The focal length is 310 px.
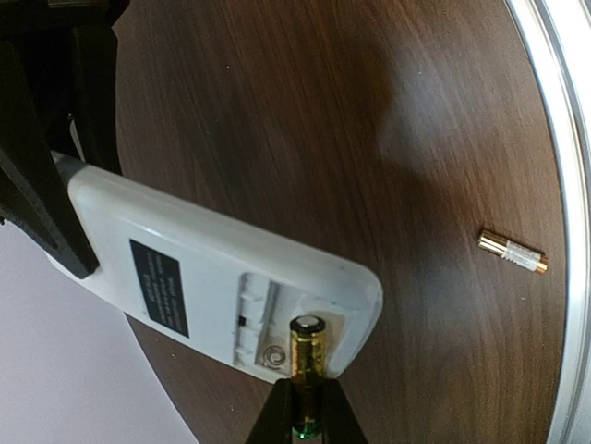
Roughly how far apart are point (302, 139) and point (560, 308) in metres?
0.201

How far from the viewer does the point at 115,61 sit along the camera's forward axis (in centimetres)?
8.5

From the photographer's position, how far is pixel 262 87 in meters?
0.208

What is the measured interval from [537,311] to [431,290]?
0.072 m

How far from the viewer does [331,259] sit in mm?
71

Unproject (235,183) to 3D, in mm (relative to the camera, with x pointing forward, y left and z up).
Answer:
(253, 57, 40)

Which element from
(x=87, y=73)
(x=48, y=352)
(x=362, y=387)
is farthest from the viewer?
(x=48, y=352)

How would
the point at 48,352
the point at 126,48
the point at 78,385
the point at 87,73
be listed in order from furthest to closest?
the point at 78,385 > the point at 48,352 > the point at 126,48 > the point at 87,73

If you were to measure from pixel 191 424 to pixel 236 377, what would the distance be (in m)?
0.398

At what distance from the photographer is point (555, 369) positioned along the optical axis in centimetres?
14.7

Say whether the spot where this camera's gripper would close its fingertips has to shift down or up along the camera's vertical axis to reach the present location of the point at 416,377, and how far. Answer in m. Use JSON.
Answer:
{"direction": "down", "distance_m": 0.061}

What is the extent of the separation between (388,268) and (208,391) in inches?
15.87

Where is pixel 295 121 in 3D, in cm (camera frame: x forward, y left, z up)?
(20.2, 0.5, 7.4)

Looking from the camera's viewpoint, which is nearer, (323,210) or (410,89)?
(410,89)

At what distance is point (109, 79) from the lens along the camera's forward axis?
0.085 meters

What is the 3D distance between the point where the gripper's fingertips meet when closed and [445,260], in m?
0.123

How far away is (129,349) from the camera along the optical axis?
59.5 centimetres

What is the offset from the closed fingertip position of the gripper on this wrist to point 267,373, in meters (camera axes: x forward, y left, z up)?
(0.003, 0.013, 0.006)

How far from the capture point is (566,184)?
12.1 centimetres

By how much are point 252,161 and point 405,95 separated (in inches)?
4.97

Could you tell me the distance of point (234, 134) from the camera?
23.7 cm

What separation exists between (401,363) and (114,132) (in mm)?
233

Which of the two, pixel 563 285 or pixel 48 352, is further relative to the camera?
pixel 48 352

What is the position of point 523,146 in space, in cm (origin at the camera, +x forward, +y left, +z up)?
(13.0, -11.5, 4.4)

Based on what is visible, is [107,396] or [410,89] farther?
[107,396]

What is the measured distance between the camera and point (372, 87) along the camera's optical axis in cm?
16.6

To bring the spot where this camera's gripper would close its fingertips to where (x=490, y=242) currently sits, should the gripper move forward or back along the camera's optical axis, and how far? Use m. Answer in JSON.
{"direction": "forward", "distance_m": 0.057}
